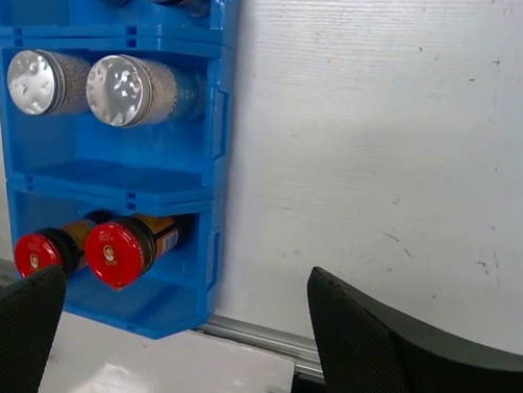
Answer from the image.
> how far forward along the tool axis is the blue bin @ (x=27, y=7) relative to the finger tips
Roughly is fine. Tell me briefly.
Roughly 379 millimetres ahead of the tips.
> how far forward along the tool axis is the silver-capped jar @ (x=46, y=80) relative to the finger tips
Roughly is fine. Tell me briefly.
Roughly 245 millimetres ahead of the tips.
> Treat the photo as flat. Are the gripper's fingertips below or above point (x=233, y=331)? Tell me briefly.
The gripper's fingertips appear above point (x=233, y=331) in the photo.
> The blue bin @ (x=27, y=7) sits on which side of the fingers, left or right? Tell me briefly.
Left, no doubt.
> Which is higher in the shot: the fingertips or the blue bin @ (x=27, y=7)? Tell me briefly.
The blue bin @ (x=27, y=7) is higher in the shot.
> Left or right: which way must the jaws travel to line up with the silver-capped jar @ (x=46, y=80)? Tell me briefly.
Going by the photo, left.
